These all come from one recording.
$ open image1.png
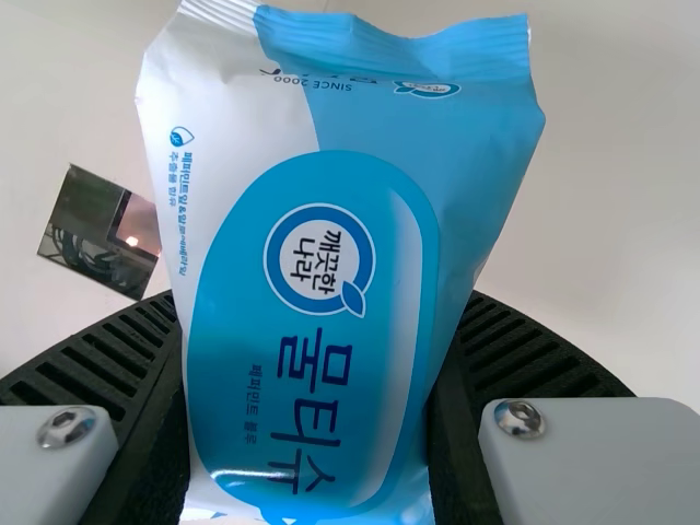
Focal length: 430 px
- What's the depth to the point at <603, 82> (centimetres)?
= 23.5
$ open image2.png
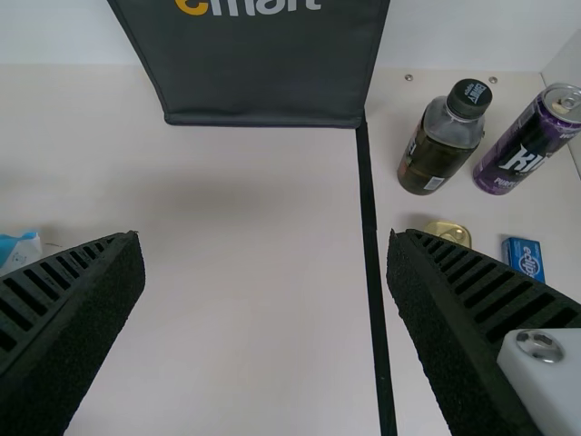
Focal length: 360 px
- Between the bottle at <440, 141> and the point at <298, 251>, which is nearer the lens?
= bottle at <440, 141>
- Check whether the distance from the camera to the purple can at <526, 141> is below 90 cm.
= Yes
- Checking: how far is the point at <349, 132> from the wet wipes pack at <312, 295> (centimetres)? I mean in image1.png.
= 2.8
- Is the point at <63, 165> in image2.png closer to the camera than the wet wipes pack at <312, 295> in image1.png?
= No
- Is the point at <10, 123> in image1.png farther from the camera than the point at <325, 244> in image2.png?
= No
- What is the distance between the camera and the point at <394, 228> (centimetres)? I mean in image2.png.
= 47.8
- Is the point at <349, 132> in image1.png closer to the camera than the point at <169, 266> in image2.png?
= Yes
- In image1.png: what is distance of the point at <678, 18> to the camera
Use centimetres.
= 22.9
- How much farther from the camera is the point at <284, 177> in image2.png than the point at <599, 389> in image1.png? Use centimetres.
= 43.4
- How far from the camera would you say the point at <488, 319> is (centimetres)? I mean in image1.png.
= 9.2
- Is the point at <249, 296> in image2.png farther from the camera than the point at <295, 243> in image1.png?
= Yes
